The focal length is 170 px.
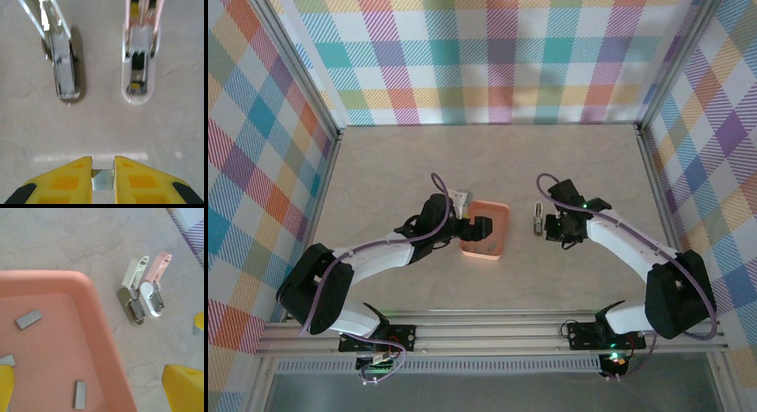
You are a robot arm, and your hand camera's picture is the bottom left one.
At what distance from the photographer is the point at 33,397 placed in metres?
0.16

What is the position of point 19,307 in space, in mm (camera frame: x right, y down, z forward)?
(-93, -2, 181)

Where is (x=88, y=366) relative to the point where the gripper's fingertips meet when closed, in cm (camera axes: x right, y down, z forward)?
(-0.9, 3.4, 11.1)

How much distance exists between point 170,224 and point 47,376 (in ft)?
1.86

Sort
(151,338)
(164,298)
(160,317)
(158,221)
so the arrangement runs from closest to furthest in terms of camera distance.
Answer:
(151,338) → (160,317) → (164,298) → (158,221)

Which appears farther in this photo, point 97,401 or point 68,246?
point 68,246

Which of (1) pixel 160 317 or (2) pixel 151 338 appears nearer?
(2) pixel 151 338

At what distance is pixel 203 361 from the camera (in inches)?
13.93

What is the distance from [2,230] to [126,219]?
291mm

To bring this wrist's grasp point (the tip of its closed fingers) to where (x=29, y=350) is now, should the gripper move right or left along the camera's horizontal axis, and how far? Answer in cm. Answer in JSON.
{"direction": "left", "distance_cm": 6.9}

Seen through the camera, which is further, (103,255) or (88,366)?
(103,255)

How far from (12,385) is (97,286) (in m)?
0.20

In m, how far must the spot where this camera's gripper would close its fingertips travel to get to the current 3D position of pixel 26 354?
0.10

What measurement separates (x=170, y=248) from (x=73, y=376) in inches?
17.10

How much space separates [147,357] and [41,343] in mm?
168

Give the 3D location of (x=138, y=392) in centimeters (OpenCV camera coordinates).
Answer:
(5.0, 11.3, 23.4)

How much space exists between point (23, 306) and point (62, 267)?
86 mm

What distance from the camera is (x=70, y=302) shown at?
22.2cm

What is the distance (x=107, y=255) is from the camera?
308mm

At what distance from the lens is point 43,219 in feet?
0.83

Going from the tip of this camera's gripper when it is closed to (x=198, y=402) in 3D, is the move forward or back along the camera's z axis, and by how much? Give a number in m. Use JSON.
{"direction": "back", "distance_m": 0.024}

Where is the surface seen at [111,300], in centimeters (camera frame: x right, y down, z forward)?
(1.4, -1.6, 27.0)

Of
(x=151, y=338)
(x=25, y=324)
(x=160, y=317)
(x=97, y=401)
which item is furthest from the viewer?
(x=160, y=317)

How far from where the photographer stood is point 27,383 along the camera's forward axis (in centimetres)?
16.0

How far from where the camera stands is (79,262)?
0.26 metres

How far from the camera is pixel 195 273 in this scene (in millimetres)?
501

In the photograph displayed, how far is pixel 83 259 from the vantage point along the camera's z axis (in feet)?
0.89
